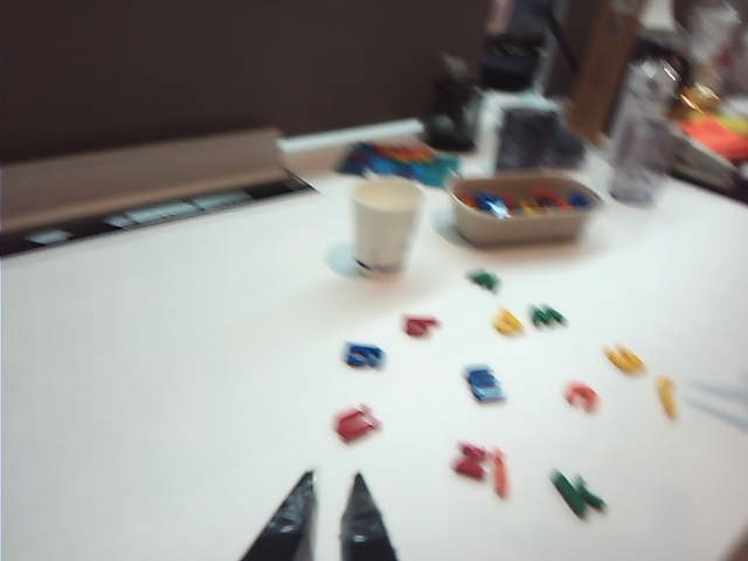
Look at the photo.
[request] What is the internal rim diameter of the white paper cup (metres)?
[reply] 0.063
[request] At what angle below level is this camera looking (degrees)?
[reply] 34
